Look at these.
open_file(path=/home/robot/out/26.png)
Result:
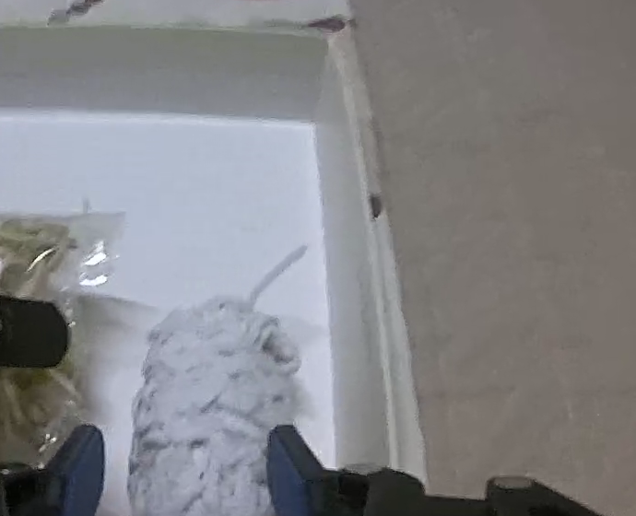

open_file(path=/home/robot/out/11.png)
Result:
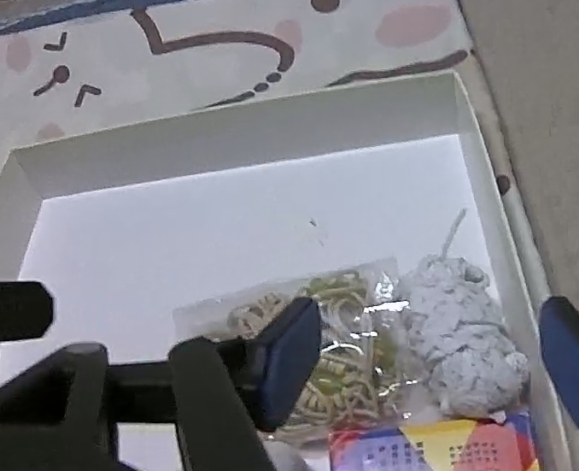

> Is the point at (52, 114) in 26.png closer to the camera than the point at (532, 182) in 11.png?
yes
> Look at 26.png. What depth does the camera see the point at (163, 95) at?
29.7 cm
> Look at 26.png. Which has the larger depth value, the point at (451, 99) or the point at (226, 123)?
the point at (451, 99)
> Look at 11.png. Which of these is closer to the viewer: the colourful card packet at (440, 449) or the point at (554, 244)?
the colourful card packet at (440, 449)
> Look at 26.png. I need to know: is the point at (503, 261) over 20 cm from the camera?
yes
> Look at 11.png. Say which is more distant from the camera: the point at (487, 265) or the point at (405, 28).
the point at (405, 28)
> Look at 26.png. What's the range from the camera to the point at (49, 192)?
26.8 cm
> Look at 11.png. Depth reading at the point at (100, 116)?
50.8 cm
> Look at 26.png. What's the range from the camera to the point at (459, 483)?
23.8 cm
